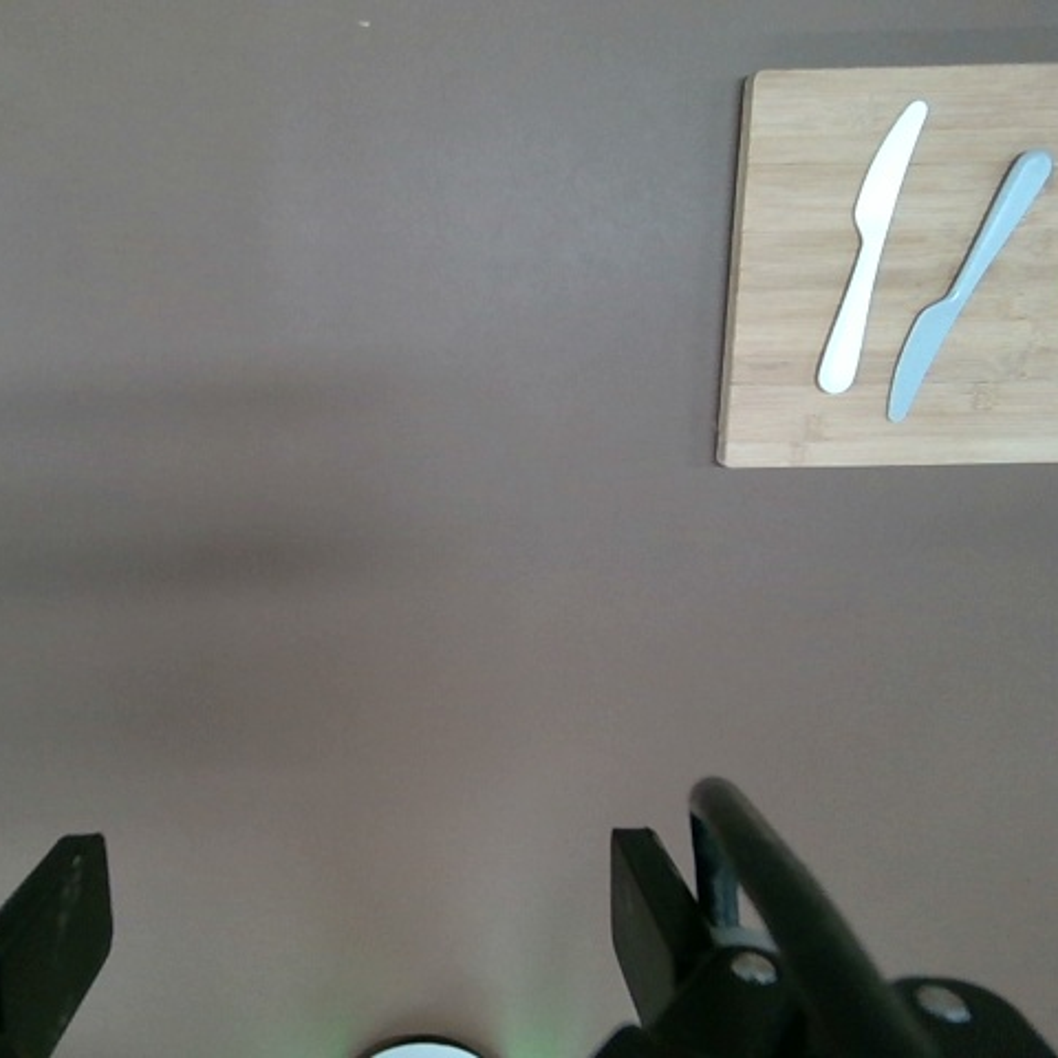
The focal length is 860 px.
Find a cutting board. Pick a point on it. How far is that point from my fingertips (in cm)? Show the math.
Where the fingertips would meet: at (358, 843), depth ≈ 16.4 cm
Cutting board: at (1019, 386), depth ≈ 55.1 cm
Forward = object depth - fingertip depth = 55.1 - 16.4 = 38.7 cm
Right of the fingertips ≈ 40.6 cm
Down from the fingertips ≈ -15.5 cm
Straight-line distance = √(forward² + right² + down²) = √(38.7² + 40.6² + (-15.5)²) = 58.2 cm
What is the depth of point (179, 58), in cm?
50.4
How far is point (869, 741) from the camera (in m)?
0.63
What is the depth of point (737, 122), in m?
0.52
